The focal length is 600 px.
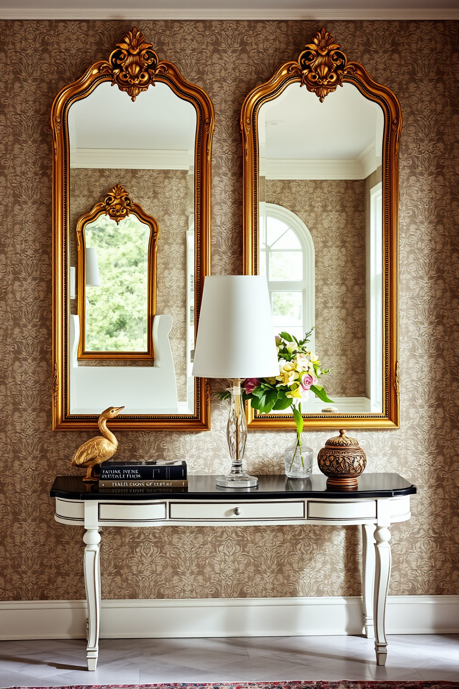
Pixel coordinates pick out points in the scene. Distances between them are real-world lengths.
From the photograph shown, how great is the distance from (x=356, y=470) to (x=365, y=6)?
2151 mm

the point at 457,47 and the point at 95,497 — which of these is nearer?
the point at 95,497

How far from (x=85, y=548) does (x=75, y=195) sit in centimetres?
161

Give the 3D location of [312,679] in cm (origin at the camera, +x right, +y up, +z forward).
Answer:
(33, -135, 242)

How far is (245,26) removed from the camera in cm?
288

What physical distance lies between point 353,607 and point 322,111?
2.38 metres

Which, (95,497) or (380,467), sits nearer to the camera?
(95,497)

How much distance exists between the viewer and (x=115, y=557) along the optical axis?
287 cm

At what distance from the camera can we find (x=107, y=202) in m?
2.83

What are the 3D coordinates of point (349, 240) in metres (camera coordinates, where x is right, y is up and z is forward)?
(0.57, 0.50, 2.88)

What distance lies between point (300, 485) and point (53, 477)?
1.16m

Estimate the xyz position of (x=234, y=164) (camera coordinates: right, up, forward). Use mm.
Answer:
(23, 860, 2885)

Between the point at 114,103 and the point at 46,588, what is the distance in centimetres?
231

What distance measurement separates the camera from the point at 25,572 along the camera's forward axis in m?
2.86

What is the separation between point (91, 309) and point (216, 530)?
1.21 metres

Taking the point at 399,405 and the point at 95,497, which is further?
the point at 399,405

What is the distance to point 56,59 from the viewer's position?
2846 millimetres

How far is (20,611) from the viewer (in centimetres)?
284

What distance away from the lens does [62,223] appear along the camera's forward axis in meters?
2.82

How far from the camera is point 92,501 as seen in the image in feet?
8.10

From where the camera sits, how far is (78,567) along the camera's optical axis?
287cm
